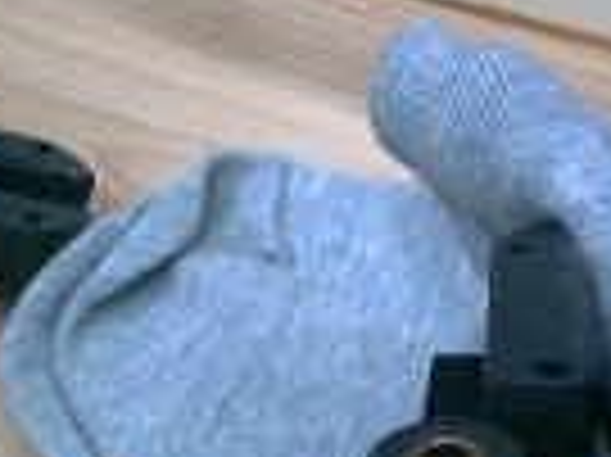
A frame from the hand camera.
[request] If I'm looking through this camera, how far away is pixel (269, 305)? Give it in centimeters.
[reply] 19.7
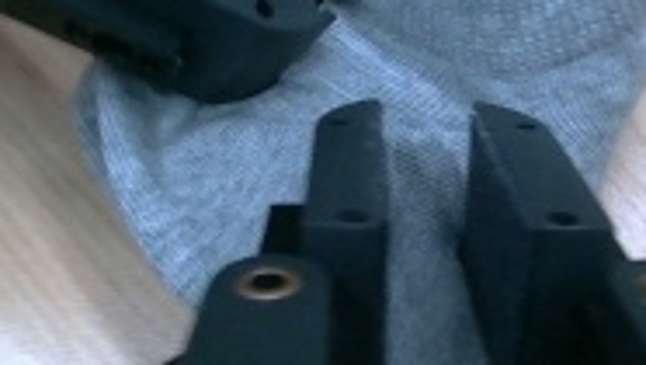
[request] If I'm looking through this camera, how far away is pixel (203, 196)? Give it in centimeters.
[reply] 9.8
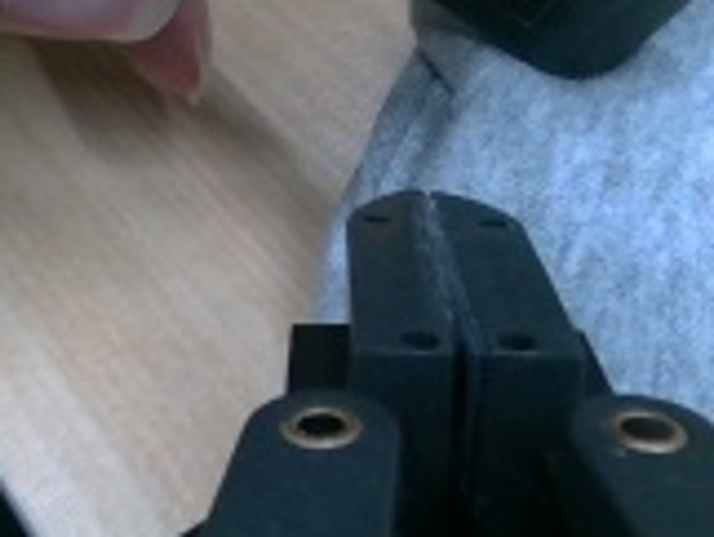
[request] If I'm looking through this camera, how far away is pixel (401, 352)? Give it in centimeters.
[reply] 7.4
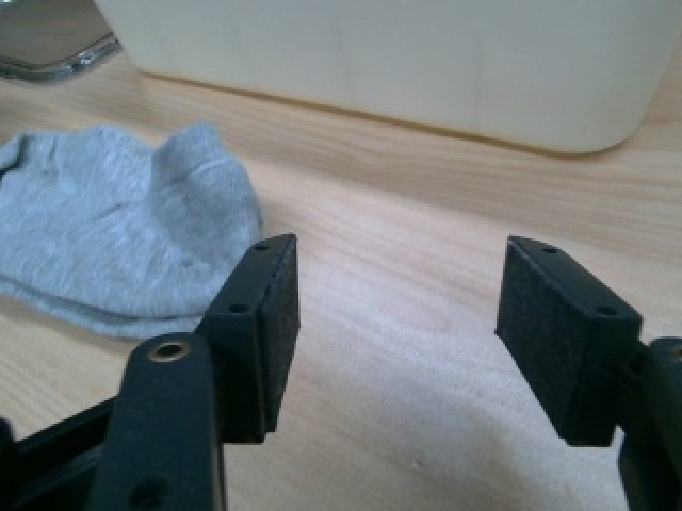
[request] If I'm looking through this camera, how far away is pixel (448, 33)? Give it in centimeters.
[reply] 15.7
